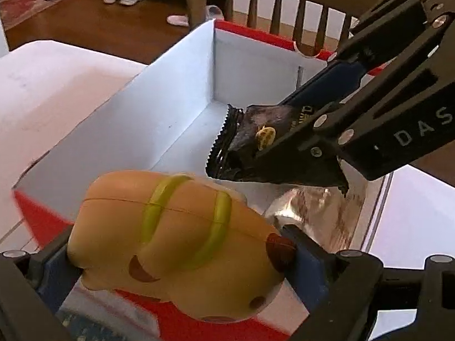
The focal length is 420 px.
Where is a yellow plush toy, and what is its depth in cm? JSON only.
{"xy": [181, 239], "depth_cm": 11.8}
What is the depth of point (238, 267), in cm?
11.7
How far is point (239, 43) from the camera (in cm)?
43.2
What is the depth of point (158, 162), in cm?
42.6
